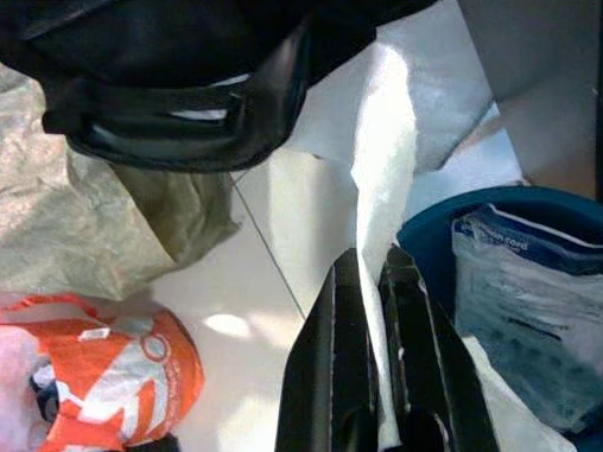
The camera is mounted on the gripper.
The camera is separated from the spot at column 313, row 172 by 91.9 centimetres.
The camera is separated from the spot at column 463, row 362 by 7.1 centimetres.
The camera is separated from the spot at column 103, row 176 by 65.5 centimetres.
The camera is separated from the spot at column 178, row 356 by 90.1 centimetres.
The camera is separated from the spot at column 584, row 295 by 47.1 centimetres.
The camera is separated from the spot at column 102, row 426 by 74.6 centimetres.
